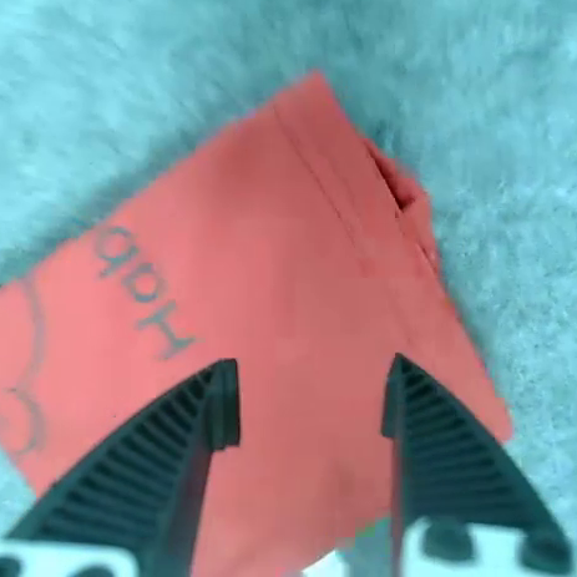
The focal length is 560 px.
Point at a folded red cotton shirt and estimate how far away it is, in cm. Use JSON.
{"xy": [288, 290], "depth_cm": 18.8}
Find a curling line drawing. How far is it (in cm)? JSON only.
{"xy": [19, 396], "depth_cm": 19.7}
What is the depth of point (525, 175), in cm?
18.5
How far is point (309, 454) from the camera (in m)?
0.200
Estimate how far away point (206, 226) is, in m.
0.185
